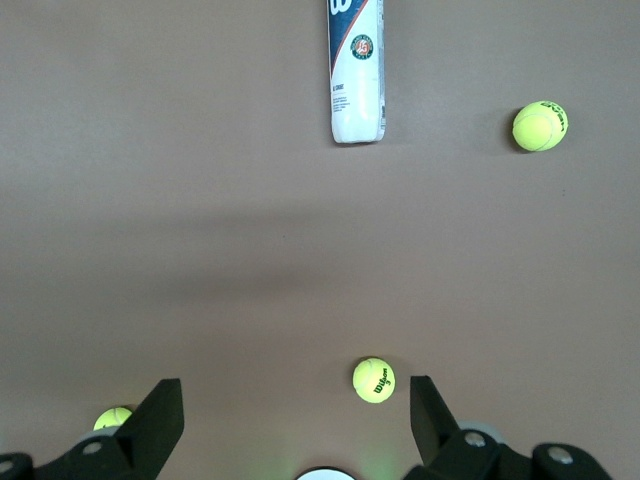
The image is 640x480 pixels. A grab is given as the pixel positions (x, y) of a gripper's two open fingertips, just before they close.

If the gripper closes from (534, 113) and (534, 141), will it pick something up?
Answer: No

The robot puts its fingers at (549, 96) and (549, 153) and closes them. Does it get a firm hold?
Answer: Yes

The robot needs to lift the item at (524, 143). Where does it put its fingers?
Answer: [[535, 95], [537, 157]]

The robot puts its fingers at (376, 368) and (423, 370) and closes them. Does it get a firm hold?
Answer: No

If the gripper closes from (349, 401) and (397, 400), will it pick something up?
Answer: No

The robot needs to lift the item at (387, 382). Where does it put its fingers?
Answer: [[347, 380], [399, 375]]

